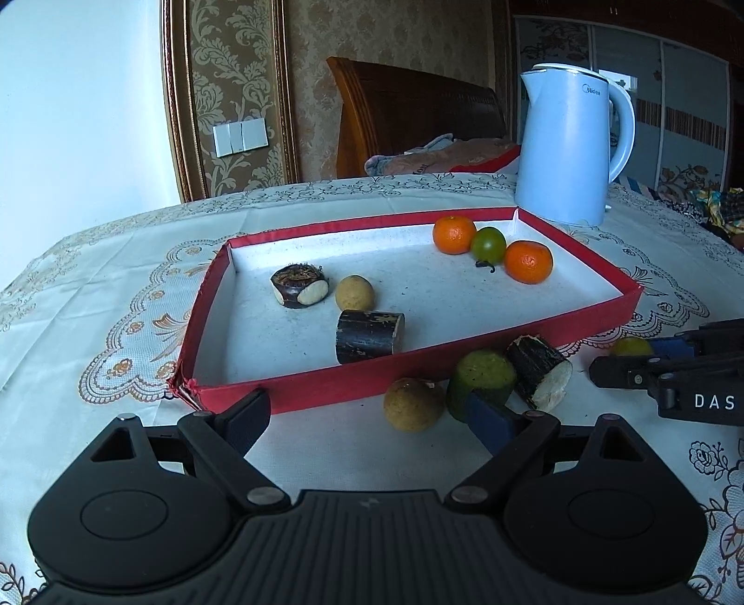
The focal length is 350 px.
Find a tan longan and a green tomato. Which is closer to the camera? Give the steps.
Tan longan: pixel (355, 293), depth ≈ 24.1 cm
Green tomato: pixel (488, 245), depth ≈ 29.2 cm
Depths: 24.1 < 29.2
Closer: tan longan
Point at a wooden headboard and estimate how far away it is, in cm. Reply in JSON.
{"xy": [409, 117], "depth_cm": 135.0}
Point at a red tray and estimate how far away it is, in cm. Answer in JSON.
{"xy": [326, 386], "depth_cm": 16.9}
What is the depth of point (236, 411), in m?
0.109
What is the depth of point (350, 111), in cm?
110.3
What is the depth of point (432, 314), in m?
0.251
